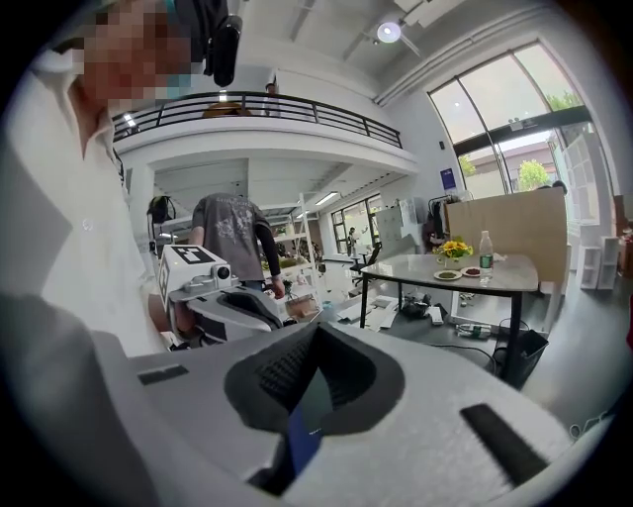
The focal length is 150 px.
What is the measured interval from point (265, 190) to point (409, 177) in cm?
388.8

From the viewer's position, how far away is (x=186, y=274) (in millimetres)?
146

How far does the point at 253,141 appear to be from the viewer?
1.696 m

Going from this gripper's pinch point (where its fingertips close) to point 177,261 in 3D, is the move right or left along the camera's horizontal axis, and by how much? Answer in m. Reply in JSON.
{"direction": "left", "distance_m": 0.166}

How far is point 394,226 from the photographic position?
388.9 cm

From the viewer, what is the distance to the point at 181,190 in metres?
2.474

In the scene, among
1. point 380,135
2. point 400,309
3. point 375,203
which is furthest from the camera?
point 375,203

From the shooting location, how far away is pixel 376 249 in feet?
11.276

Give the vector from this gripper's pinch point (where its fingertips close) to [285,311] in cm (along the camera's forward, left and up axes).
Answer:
(215.2, 49.8, -95.3)

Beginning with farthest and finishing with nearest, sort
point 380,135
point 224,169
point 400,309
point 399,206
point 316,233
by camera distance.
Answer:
point 316,233
point 399,206
point 380,135
point 224,169
point 400,309

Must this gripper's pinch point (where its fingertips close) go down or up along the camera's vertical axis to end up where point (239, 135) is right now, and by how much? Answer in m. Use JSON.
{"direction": "up", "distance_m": 1.587}

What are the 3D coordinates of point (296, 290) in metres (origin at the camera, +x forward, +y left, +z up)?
(2.123, 0.302, -0.615)

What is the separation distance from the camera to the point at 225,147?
1.553 meters

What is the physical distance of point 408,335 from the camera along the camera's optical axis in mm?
1194

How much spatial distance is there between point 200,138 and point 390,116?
4900 mm

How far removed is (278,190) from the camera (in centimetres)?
384.7

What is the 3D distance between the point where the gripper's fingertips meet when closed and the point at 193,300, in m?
0.130

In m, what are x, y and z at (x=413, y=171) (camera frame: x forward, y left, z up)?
(3.153, -2.444, 1.931)

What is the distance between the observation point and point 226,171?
8.160ft

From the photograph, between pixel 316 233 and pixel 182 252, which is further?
pixel 316 233

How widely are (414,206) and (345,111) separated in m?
2.743

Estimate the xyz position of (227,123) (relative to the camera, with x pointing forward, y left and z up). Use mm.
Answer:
(1470, 1185, 1666)

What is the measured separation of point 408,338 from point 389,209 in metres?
3.620

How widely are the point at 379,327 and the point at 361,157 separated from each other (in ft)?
8.794

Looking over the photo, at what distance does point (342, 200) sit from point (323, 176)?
2.254 metres

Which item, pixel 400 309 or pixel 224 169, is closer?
pixel 400 309

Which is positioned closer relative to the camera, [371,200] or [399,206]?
[399,206]
